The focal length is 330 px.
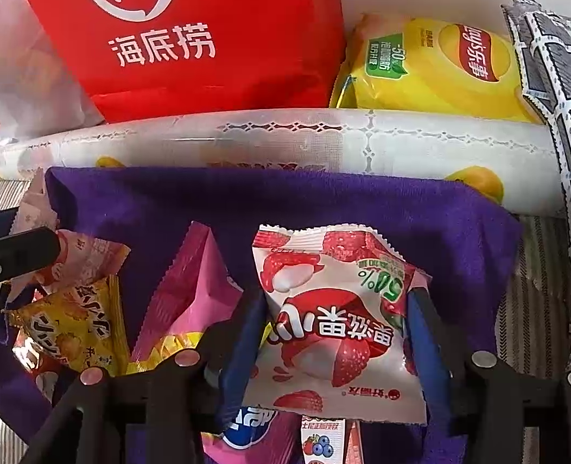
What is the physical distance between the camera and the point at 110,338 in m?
0.18

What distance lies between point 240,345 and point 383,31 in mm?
237

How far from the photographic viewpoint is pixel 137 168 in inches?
8.45

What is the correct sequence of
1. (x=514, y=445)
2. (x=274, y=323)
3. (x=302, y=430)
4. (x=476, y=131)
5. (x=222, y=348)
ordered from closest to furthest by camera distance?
(x=514, y=445)
(x=222, y=348)
(x=274, y=323)
(x=302, y=430)
(x=476, y=131)

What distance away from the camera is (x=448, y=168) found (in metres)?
0.16

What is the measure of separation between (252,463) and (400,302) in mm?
100

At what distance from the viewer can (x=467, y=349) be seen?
0.08m

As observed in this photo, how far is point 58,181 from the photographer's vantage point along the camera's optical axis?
0.24 m

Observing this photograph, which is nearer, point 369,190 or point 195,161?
point 369,190

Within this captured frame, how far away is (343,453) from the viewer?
11.3 centimetres

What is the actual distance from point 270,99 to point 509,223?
170 millimetres

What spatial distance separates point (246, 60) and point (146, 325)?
0.531 feet

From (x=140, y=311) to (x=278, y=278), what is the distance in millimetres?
132

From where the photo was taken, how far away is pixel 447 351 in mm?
77

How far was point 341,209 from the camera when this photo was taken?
0.18m

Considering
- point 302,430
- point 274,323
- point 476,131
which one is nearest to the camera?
point 274,323

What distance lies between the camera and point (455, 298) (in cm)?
14.2

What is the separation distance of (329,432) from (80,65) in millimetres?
312

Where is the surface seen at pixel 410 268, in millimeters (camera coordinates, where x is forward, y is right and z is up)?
(116, 45, -14)

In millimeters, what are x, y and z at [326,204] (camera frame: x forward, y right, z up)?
(187, 23, 15)

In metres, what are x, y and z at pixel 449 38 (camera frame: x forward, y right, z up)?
(0.201, 0.121, 0.148)

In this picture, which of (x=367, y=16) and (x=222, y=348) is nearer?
(x=222, y=348)

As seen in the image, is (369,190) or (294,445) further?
(369,190)
